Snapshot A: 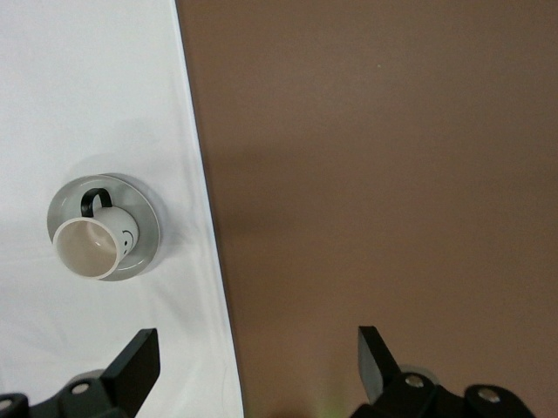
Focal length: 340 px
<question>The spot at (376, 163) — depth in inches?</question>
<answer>20.9 inches</answer>
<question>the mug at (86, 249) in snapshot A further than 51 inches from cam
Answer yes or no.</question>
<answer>No</answer>
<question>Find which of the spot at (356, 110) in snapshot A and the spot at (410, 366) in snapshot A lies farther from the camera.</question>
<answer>The spot at (410, 366) in snapshot A</answer>
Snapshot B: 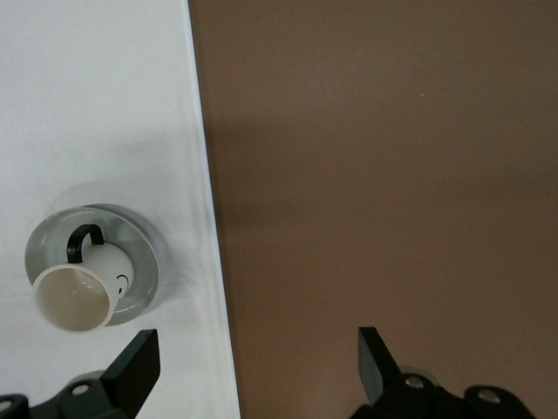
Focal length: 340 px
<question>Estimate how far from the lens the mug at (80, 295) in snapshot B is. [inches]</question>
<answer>18.3 inches</answer>
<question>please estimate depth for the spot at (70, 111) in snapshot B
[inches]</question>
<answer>16.7 inches</answer>
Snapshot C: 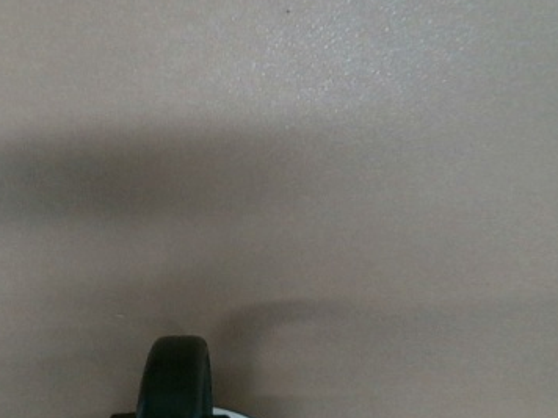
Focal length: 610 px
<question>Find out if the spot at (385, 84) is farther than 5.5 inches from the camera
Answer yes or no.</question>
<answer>Yes</answer>
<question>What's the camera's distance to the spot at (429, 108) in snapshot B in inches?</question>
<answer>17.0 inches</answer>
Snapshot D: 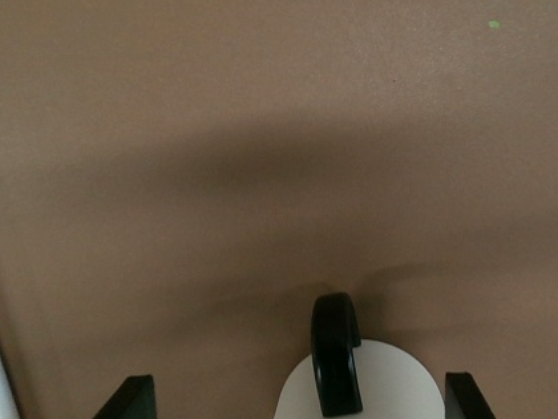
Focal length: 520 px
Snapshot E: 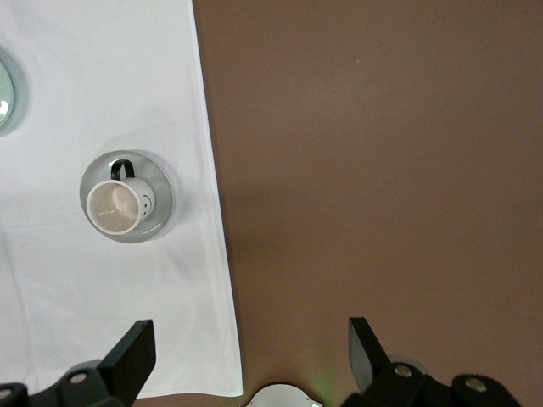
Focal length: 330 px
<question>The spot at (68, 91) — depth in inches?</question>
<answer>24.2 inches</answer>
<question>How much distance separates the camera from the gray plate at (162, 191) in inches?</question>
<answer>25.1 inches</answer>
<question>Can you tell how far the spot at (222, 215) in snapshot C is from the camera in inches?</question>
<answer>7.9 inches</answer>
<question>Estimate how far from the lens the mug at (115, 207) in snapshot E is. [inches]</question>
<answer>24.9 inches</answer>
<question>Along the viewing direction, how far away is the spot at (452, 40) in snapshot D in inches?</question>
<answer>9.1 inches</answer>
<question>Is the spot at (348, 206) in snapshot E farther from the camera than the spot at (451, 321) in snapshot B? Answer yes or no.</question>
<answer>Yes</answer>
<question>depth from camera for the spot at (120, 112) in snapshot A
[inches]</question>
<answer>20.3 inches</answer>
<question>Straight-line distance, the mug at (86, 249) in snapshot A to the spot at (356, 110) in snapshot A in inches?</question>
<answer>18.8 inches</answer>
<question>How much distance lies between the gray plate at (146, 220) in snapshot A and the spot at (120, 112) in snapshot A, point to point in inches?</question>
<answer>6.8 inches</answer>
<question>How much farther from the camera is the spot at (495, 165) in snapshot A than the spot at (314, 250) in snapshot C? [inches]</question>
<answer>12.8 inches</answer>
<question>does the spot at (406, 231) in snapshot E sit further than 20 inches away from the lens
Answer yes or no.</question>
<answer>Yes</answer>
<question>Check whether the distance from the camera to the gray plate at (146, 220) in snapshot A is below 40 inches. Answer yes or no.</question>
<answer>Yes</answer>
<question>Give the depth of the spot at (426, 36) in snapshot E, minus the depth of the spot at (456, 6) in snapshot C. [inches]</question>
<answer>15.0 inches</answer>
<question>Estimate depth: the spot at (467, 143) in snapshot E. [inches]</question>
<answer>23.9 inches</answer>
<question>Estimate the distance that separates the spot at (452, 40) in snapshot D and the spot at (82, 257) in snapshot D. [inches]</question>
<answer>8.5 inches</answer>
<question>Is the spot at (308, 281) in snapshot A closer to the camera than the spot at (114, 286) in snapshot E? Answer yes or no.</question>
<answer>Yes</answer>
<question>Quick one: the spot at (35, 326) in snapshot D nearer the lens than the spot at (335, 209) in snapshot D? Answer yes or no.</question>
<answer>No</answer>
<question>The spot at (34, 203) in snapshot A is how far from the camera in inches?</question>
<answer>21.9 inches</answer>
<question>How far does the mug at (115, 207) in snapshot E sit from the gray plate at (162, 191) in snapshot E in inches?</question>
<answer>3.7 inches</answer>
